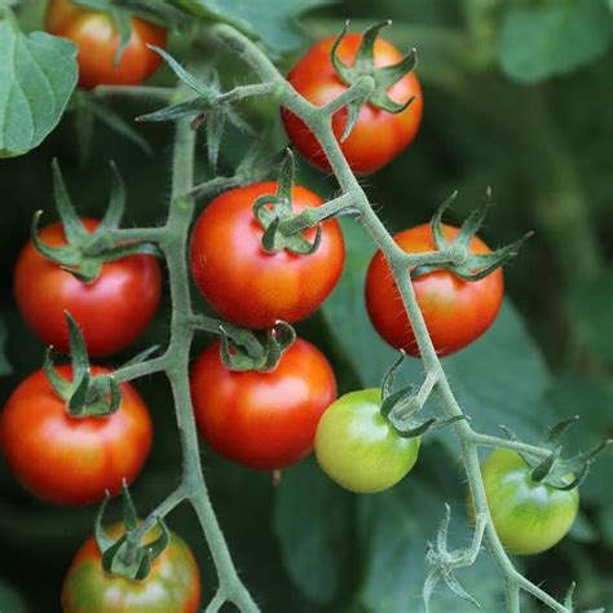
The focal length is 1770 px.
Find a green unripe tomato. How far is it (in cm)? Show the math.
Location: (362, 444)
Opposite edges: (331, 404), (393, 484)
Apparent size = sqrt((393 - 331)^2 + (484 - 404)^2) = 101 px
True size: about 1.9 cm
Depth = focal length * true size / apparent size = 1770 * 1.9 / 101 = 33.3 cm
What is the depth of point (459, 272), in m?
0.357
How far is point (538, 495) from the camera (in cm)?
33.8
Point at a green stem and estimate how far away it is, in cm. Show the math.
Location: (508, 445)
Opposite edges: (471, 435), (550, 453)
Apparent size = sqrt((550 - 471)^2 + (453 - 435)^2) = 81 px
True size: about 1.5 cm
Depth = focal length * true size / apparent size = 1770 * 1.5 / 81 = 32.8 cm
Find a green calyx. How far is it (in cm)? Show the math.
Location: (80, 238)
Opposite edges: (53, 161), (113, 260)
Apparent size = sqrt((113 - 53)^2 + (260 - 161)^2) = 116 px
True size: about 2.5 cm
Depth = focal length * true size / apparent size = 1770 * 2.5 / 116 = 38.1 cm
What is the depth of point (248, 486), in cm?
48.8
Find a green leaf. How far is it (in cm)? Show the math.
Location: (470, 370)
Opposite edges: (333, 292), (552, 417)
Apparent size = sqrt((552 - 333)^2 + (417 - 292)^2) = 252 px
True size: about 6.1 cm
Depth = focal length * true size / apparent size = 1770 * 6.1 / 252 = 42.8 cm
